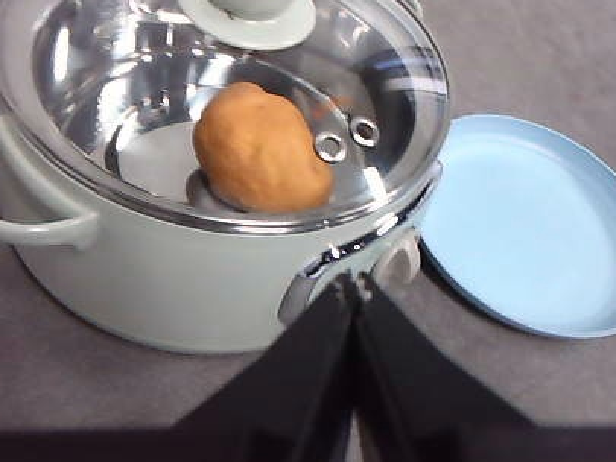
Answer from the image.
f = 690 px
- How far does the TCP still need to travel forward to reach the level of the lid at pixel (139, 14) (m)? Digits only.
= 0.318
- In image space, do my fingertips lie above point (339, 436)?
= yes
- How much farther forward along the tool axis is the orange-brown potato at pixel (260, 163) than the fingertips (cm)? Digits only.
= 23.9
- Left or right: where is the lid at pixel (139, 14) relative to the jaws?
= left
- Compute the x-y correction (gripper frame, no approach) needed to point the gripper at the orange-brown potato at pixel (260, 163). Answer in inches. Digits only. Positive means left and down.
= 2.0, 2.6
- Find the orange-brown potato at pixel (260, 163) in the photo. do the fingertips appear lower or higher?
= lower
